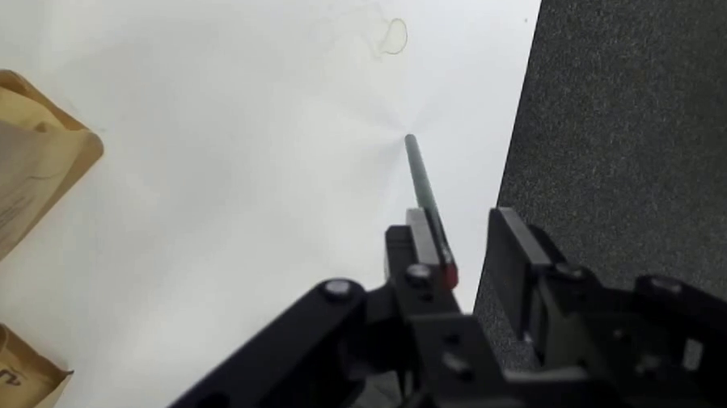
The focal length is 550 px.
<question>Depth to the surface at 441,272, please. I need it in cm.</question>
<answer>12.9</answer>
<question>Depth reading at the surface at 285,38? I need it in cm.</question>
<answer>29.3</answer>
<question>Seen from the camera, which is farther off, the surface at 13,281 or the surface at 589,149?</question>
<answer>surface at 589,149</answer>
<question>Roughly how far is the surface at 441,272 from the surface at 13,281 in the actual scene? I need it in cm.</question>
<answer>21.9</answer>
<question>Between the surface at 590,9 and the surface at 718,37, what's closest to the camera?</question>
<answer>surface at 590,9</answer>
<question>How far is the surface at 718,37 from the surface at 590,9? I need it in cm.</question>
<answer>51.5</answer>
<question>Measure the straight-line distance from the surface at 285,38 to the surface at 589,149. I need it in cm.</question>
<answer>131.3</answer>
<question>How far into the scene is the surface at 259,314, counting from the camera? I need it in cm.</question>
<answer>30.9</answer>
